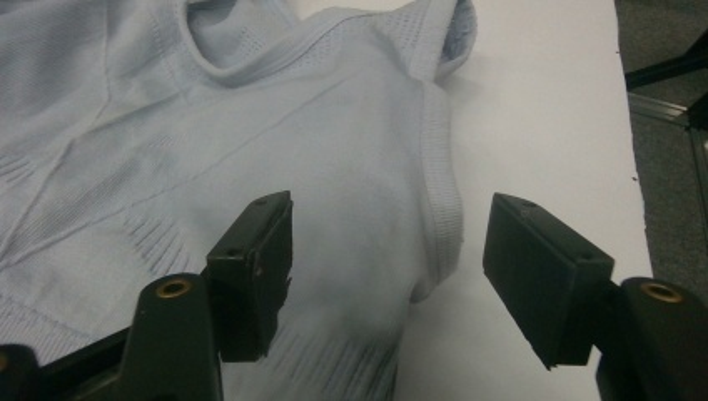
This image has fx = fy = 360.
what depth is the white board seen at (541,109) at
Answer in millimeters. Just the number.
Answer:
238
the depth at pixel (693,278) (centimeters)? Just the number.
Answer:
84.0
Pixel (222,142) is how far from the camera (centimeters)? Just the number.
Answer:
19.2
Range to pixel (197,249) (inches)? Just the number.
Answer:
6.6
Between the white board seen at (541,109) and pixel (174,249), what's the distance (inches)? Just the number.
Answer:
9.2
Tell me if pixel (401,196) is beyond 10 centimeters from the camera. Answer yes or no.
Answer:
Yes.
